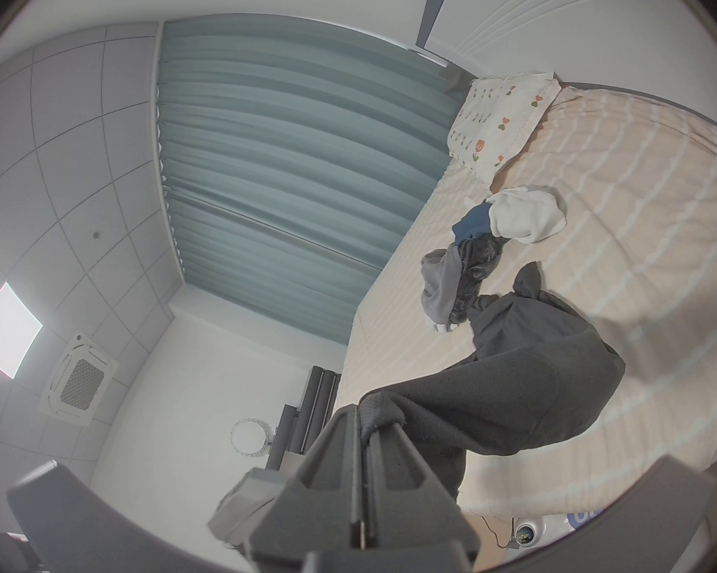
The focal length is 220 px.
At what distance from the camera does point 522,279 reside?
37.6 cm

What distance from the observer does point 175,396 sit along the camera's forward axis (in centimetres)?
233.7

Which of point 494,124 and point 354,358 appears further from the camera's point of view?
point 354,358

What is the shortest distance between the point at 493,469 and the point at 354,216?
182.6 centimetres

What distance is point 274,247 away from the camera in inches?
86.87

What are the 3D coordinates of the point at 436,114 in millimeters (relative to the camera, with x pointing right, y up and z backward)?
(519, 1139, -1189)

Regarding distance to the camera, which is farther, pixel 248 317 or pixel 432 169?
pixel 248 317

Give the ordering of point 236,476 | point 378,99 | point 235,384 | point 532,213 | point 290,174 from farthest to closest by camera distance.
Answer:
point 235,384 → point 236,476 → point 290,174 → point 378,99 → point 532,213

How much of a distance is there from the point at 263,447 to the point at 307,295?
7.259 ft

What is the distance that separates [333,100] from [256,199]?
3.563ft

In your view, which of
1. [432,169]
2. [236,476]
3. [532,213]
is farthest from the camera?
[236,476]

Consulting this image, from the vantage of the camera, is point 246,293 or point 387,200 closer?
point 387,200

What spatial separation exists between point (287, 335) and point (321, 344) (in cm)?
53.5

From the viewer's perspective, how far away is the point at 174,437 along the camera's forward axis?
6.684 ft

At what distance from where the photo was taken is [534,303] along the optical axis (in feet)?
1.083

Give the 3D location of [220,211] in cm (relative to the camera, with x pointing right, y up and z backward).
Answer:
(-140.4, 77.9, -195.9)

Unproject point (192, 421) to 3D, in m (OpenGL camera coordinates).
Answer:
(-2.294, -1.858, -2.271)

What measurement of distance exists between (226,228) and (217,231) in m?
0.171

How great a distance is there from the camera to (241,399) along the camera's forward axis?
2693 mm

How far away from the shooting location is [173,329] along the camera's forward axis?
2.817m

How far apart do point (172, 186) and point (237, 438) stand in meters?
3.237

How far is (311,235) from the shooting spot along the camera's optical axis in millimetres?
2037

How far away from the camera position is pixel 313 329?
321.5cm
